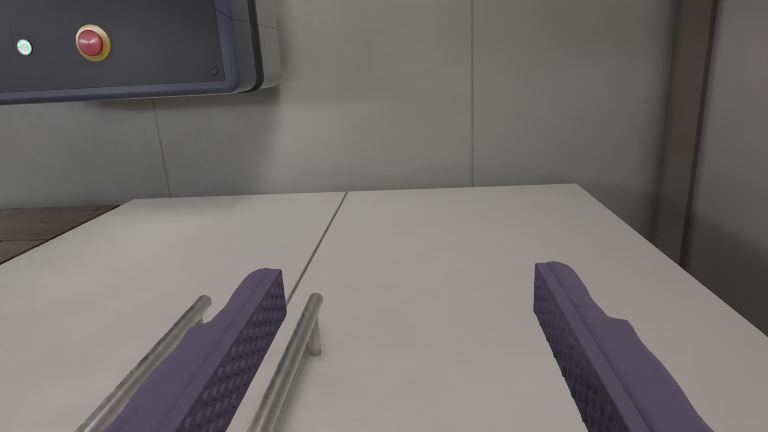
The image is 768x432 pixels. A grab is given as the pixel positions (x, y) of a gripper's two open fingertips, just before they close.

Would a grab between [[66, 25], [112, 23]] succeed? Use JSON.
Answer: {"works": false, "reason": "slips"}

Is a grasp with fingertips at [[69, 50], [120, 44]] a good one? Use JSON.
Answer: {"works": true}

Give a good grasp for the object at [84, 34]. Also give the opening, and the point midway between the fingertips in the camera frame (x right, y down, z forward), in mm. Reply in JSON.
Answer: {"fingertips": [[90, 20], [96, 64]], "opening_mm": 55, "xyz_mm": [-390, -232, 683]}

